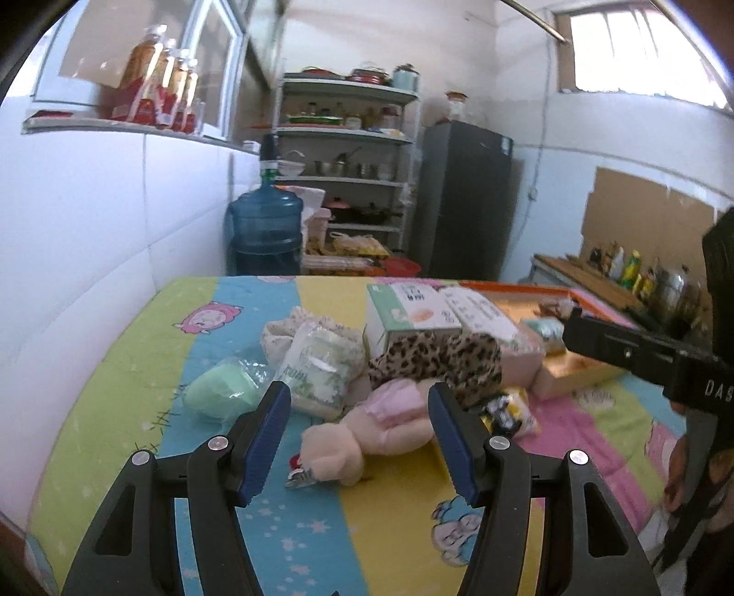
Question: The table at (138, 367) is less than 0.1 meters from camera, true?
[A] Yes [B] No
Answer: B

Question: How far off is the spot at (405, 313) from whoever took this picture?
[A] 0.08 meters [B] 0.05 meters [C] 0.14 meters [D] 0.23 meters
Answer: D

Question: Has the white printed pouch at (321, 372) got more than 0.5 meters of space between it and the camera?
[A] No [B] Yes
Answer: A

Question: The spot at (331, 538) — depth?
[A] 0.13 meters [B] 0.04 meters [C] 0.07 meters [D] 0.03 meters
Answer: A

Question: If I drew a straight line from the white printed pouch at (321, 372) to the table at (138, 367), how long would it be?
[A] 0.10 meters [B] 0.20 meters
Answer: B

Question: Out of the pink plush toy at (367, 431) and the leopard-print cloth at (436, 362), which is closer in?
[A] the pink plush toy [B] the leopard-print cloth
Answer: A

